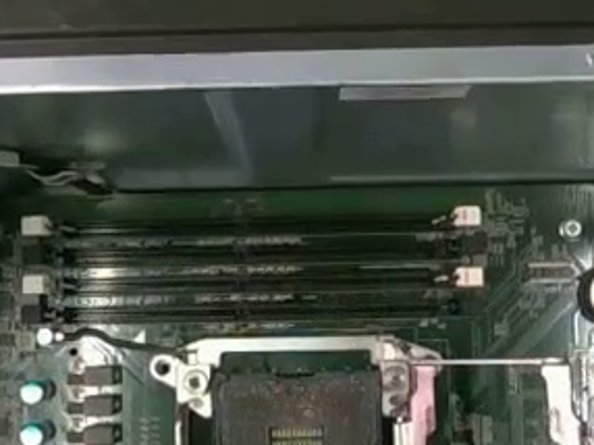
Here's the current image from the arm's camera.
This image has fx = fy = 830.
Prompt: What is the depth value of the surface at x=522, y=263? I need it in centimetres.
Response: Depth: 29.5 cm.

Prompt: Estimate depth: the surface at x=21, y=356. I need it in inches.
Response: The camera is 11.5 in from the surface at x=21, y=356.

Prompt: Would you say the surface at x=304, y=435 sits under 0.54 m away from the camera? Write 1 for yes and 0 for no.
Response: 1

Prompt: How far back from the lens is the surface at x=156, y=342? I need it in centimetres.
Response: 29.2 cm or so.

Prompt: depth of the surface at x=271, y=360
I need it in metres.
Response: Its depth is about 0.289 m.

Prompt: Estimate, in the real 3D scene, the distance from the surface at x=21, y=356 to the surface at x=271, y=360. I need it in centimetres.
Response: Around 8.9 cm, point to point.

